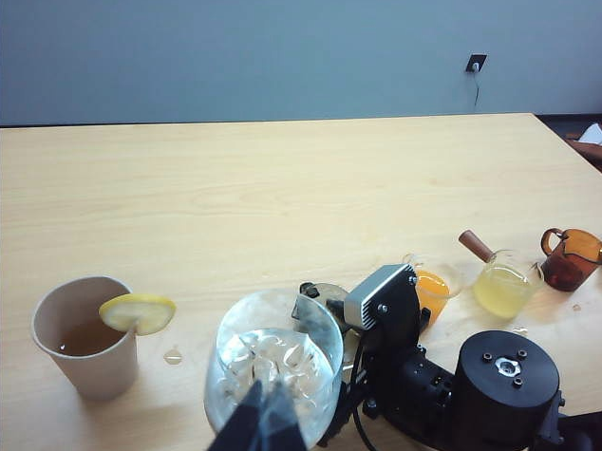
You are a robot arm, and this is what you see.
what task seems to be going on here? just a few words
making a mixed drink
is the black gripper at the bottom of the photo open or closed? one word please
closed
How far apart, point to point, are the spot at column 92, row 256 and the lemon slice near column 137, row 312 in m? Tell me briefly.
roughly 0.20 meters
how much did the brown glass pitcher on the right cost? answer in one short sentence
i can't tell its price from the photo.
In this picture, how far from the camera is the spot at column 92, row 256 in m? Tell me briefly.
That's 0.49 meters.
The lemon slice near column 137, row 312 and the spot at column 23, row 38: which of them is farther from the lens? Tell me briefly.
The farther one is the spot at column 23, row 38.
